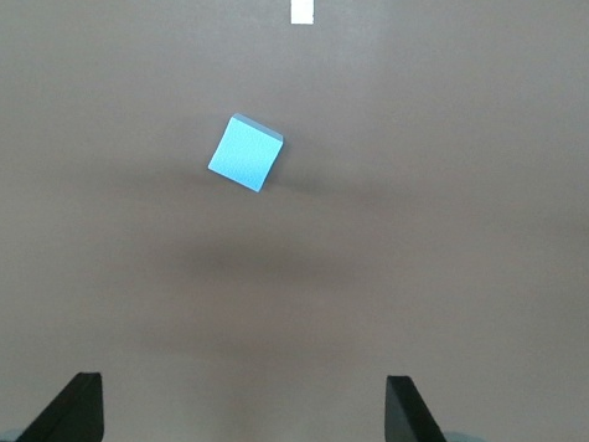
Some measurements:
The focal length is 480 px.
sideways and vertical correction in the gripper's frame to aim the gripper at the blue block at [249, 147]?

left: 0.019 meters; up: 0.090 meters

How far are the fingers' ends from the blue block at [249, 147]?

0.365 meters

